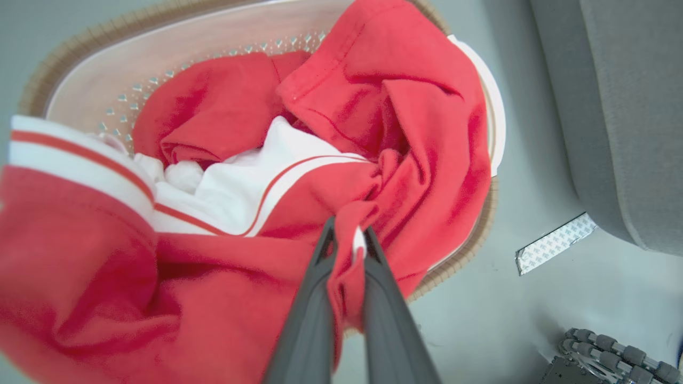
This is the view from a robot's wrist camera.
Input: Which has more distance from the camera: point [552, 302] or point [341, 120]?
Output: point [552, 302]
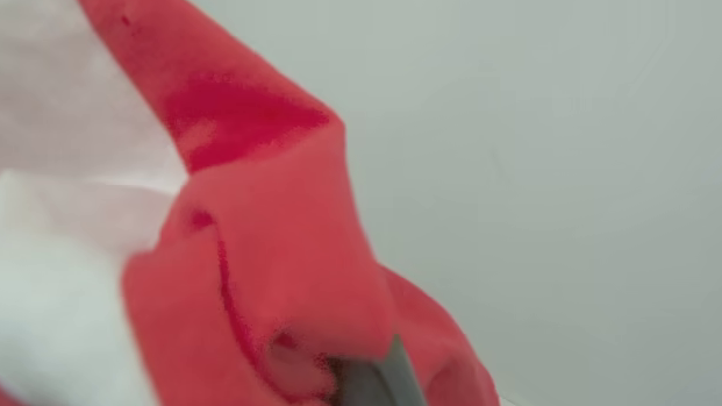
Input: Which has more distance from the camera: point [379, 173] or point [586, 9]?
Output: point [379, 173]
